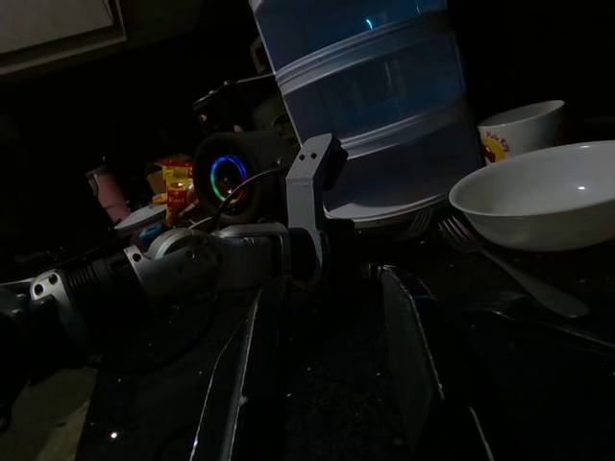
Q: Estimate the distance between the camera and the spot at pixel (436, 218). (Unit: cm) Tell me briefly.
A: The depth at the spot at pixel (436, 218) is 44.6 cm.
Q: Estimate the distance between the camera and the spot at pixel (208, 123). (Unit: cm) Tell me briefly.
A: The depth at the spot at pixel (208, 123) is 71.8 cm.
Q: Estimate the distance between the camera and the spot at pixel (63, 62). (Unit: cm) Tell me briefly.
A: The depth at the spot at pixel (63, 62) is 105.1 cm.
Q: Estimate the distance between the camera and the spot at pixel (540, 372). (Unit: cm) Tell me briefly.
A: The depth at the spot at pixel (540, 372) is 20.6 cm.
